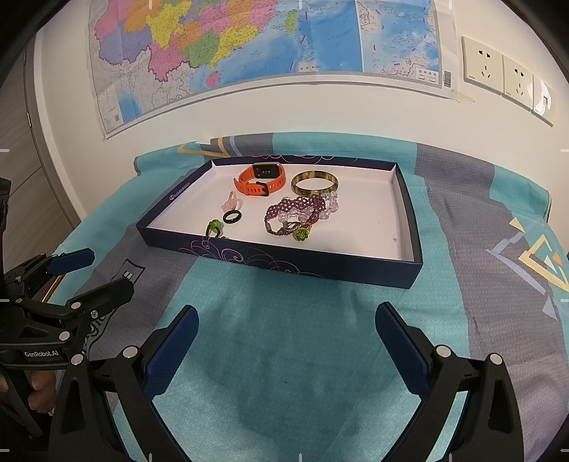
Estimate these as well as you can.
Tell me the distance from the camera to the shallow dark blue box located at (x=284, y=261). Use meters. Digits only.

0.174

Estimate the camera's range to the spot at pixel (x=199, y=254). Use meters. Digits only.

0.209

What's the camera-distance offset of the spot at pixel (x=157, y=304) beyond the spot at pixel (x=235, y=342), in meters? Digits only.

0.030

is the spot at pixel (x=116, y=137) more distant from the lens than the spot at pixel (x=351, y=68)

Yes.

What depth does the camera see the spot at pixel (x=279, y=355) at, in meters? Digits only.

0.134

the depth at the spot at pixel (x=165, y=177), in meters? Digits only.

0.416

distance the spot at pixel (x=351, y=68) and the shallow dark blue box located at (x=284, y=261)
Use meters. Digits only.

0.320

